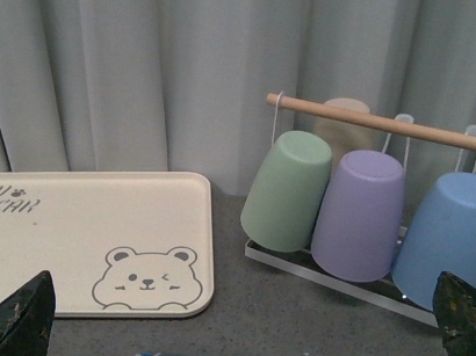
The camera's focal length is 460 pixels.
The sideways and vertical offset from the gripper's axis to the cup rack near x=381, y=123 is 7.3in to the right and 4.8in down.
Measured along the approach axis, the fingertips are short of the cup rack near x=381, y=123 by 14.7in.
